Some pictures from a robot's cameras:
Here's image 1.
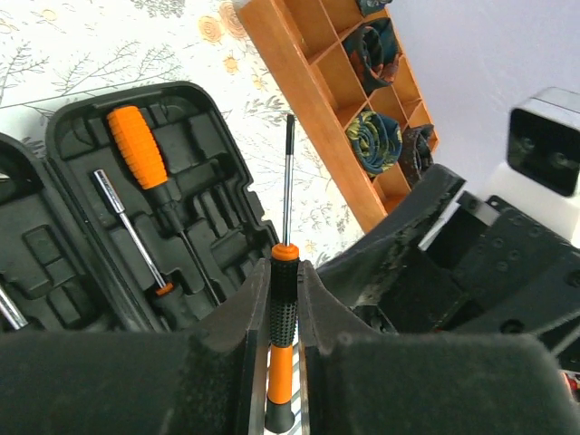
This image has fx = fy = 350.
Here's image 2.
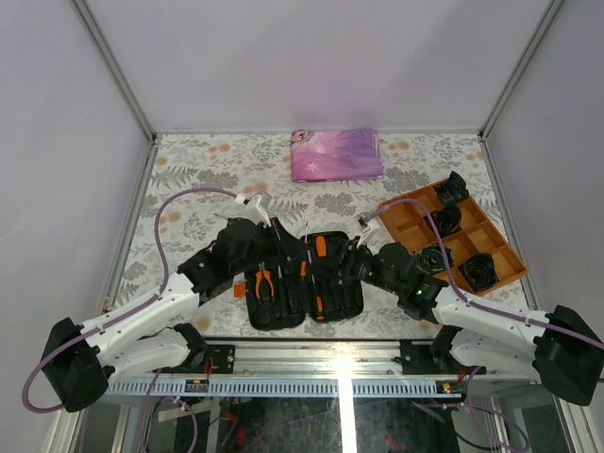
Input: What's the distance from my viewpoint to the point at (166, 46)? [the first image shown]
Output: It's roughly 12.7 inches from the lens.
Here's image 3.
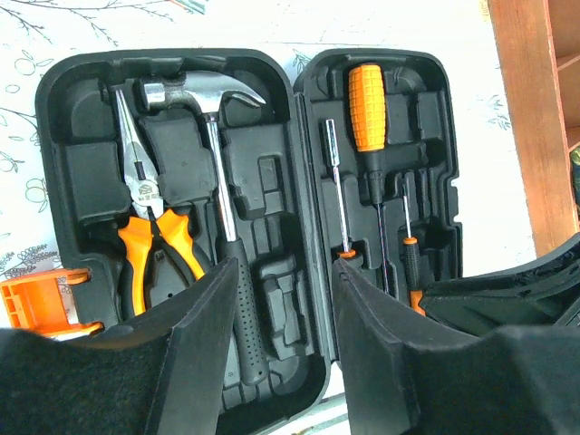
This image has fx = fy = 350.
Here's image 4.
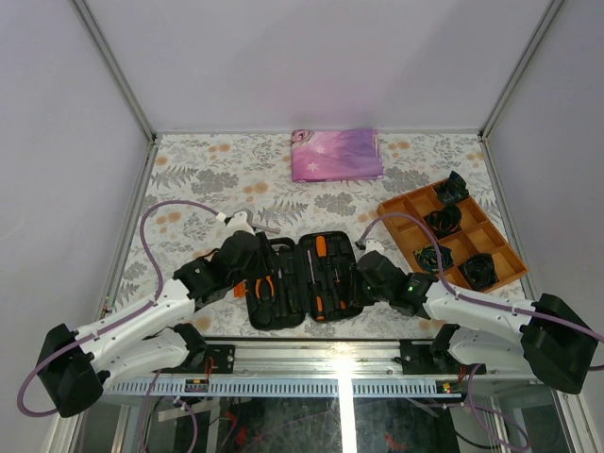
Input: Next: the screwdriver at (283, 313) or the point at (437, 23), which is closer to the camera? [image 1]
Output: The screwdriver at (283, 313), by the look of it.
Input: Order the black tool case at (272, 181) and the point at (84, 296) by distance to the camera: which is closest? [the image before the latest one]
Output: The point at (84, 296), by the look of it.
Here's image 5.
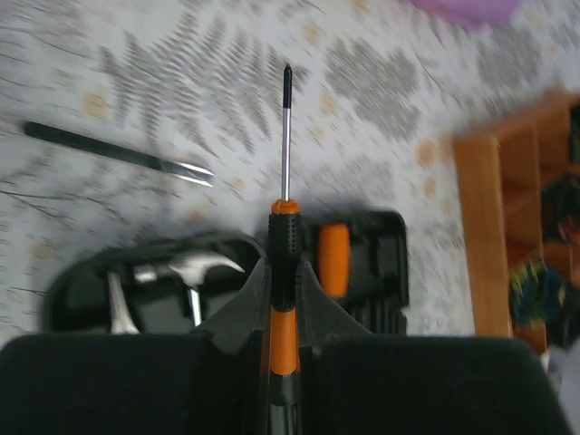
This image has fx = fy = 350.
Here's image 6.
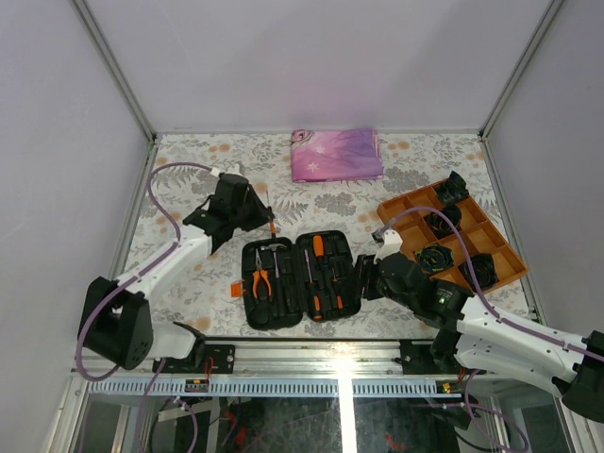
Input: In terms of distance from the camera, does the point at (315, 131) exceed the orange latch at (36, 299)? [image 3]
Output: Yes.
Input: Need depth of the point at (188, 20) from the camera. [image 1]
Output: 13.4 inches, roughly.
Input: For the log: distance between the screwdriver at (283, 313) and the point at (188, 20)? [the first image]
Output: That's roughly 12.6 inches.
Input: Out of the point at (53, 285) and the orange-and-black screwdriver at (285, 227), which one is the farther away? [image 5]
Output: It would be the point at (53, 285).
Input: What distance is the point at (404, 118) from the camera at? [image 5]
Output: Roughly 14.2 inches from the viewpoint.
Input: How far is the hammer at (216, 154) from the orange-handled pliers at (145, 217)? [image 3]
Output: Just about 2.2 inches.
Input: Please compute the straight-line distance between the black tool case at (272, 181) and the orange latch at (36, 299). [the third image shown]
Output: Estimated: 6.1 inches.
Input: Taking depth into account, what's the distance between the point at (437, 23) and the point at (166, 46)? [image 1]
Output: Approximately 20.3 inches.
